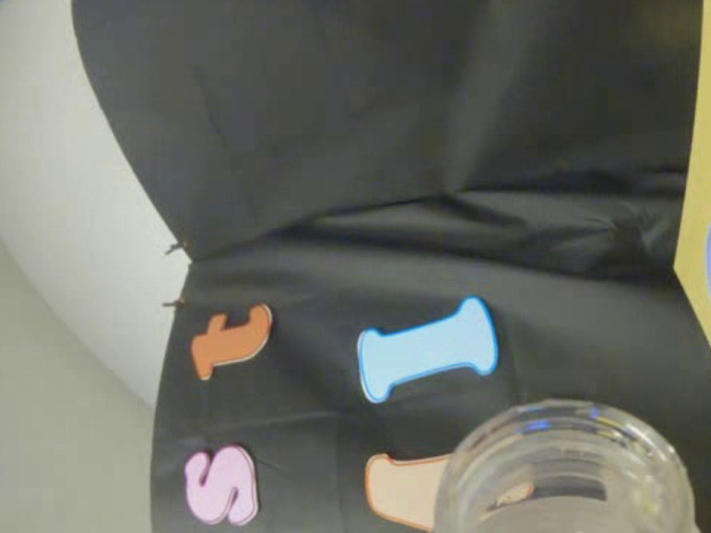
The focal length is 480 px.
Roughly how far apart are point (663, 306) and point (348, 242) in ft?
2.697

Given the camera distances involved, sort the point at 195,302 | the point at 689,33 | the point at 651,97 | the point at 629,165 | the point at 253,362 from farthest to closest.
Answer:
the point at 195,302 > the point at 253,362 > the point at 629,165 > the point at 651,97 > the point at 689,33

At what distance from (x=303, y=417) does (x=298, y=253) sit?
0.562 metres

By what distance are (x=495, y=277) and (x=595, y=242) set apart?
0.746 ft

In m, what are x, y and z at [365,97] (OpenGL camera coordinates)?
(-0.015, 0.475, -1.154)

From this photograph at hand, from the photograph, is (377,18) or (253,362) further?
(253,362)

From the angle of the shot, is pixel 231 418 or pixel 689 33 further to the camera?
pixel 231 418

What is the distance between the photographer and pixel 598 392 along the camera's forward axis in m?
0.655

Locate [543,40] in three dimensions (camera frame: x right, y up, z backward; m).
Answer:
(0.322, 0.562, -0.870)

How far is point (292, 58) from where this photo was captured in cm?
115.9

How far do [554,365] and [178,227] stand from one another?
1.459 meters

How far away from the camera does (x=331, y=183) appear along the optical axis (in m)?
1.356

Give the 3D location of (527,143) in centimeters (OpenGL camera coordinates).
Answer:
(36.8, 33.6, -104.5)

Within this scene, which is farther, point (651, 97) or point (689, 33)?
point (651, 97)

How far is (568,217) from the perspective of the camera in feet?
3.206

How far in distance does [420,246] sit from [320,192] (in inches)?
16.13

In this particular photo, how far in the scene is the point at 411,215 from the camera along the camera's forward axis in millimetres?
1230

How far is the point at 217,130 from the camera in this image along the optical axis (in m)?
1.406

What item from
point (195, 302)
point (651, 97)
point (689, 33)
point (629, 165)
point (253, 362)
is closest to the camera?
point (689, 33)

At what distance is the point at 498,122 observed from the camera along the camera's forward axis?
1.039 m

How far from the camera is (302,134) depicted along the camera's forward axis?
1292 mm

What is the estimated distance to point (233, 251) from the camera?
1.623 meters

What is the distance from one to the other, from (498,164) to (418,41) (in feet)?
1.317
